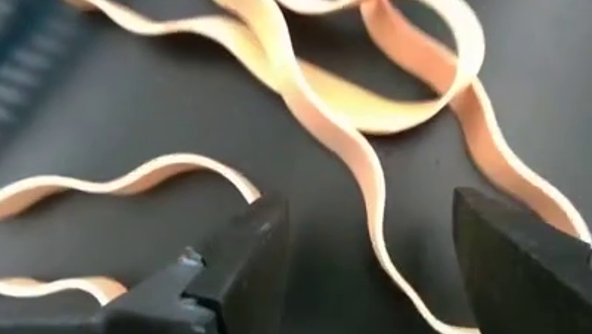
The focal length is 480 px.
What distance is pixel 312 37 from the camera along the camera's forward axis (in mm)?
151

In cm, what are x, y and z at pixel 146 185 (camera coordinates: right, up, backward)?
(-4.5, -0.5, -14.6)

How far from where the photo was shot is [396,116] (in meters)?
0.131

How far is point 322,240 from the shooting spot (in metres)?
0.140

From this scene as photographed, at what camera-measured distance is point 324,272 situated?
0.456 feet

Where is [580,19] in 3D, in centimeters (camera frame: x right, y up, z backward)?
(8.9, 4.6, -14.2)

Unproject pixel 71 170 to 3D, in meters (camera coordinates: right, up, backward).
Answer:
(-0.071, -0.001, -0.154)

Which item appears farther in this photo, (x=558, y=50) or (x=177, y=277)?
(x=558, y=50)

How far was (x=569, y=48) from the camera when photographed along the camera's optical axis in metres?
0.141

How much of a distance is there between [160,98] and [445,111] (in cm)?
9.0

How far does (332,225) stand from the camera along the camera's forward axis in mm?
141

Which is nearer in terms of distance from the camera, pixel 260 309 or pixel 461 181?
pixel 260 309

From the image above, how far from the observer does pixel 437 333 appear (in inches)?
5.23

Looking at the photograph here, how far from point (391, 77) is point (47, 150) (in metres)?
0.112

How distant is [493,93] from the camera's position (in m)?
0.141

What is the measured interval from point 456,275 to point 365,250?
26mm

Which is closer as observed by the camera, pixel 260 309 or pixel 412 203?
pixel 260 309

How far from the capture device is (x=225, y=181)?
14.7 centimetres

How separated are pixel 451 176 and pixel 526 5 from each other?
6.1 centimetres

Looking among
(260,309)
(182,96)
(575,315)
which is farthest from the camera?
(182,96)

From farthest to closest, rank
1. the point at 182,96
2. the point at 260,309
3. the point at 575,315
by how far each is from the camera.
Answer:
1. the point at 182,96
2. the point at 260,309
3. the point at 575,315

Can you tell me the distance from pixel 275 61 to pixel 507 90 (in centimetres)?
7.1
